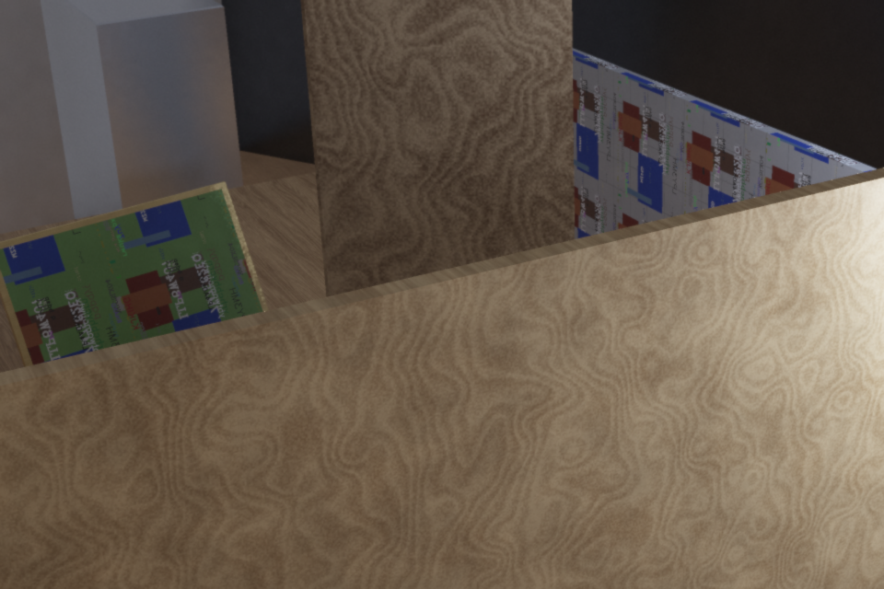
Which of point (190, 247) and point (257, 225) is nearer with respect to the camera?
point (190, 247)

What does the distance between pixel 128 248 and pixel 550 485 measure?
0.927 m

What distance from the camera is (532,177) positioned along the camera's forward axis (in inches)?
56.06

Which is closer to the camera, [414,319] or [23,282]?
[414,319]

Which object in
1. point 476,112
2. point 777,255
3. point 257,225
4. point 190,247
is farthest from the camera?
point 257,225

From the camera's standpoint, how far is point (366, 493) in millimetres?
1125

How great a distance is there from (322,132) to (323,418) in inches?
16.49

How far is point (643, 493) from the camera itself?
1.252 m

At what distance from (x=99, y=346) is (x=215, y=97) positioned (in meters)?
1.706

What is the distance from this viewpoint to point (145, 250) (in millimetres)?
1962

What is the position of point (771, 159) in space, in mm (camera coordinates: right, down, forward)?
(436, -179, 1944)

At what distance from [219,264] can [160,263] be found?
0.085 m

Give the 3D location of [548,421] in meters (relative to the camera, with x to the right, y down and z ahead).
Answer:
(0.085, 0.102, 1.179)

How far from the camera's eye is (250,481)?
3.526ft

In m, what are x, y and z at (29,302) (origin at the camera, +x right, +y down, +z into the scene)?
(-0.526, 0.010, 1.870)

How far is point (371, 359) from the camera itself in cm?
108.4

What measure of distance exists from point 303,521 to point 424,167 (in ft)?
1.455

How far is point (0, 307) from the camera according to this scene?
2.182 meters

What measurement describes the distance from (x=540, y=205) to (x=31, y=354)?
766 mm

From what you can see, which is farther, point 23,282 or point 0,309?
point 0,309

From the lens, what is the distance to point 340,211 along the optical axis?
1452 mm

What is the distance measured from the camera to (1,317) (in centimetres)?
215.1

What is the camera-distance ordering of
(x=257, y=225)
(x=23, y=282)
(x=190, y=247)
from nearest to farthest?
(x=23, y=282), (x=190, y=247), (x=257, y=225)
